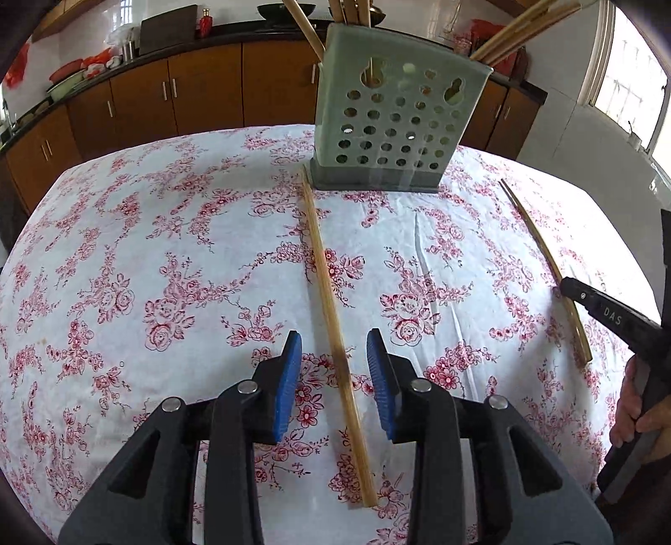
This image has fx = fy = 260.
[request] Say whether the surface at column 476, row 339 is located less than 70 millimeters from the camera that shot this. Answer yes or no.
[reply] No.
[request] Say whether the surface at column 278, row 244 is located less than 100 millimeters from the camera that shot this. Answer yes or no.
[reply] No.
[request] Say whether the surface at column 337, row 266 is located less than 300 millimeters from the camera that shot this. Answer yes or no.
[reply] Yes.
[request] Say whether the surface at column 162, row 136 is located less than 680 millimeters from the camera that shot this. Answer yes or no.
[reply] No.
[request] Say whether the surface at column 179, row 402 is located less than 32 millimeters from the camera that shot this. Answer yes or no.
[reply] No.
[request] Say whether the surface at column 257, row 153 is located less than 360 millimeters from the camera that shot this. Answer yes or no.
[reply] Yes.
